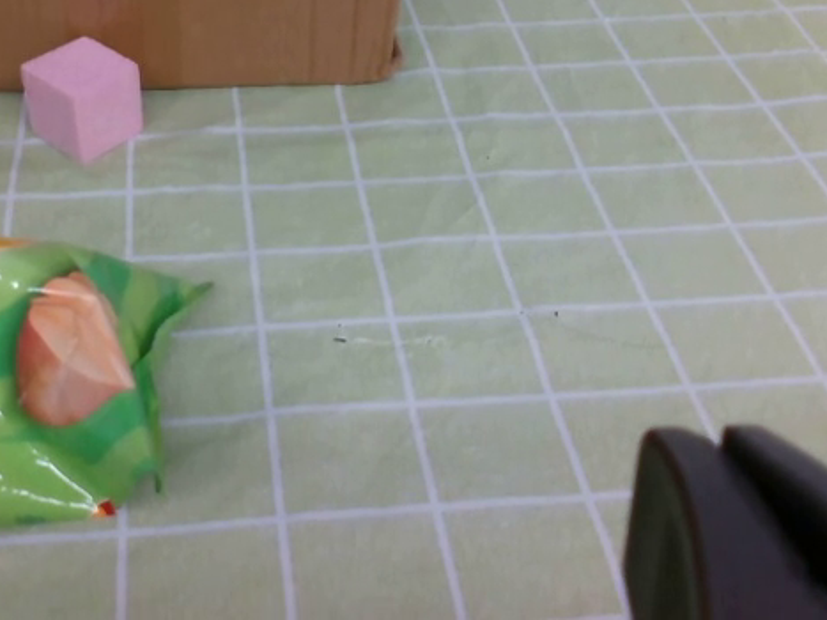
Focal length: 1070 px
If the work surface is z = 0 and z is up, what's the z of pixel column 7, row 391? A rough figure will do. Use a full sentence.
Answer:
Relative to the work surface, the height of pixel column 7, row 391 is 2 inches.
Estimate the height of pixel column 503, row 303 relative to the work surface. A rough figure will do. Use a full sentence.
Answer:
Pixel column 503, row 303 is 0 inches above the work surface.
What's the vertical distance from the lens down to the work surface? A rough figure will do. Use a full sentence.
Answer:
The lens's height over the work surface is 12 inches.
